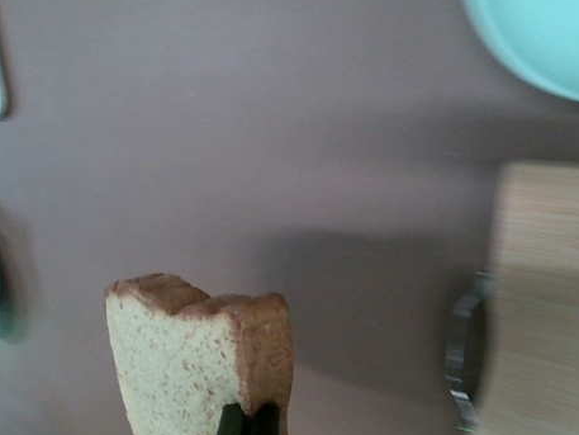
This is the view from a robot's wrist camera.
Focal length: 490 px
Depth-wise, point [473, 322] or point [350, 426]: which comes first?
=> point [473, 322]
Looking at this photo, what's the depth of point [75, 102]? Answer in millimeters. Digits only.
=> 473
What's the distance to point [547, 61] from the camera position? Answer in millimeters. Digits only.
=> 217
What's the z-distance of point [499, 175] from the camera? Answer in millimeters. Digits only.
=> 275
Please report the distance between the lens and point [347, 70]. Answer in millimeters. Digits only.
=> 311
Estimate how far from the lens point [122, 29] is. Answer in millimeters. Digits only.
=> 413
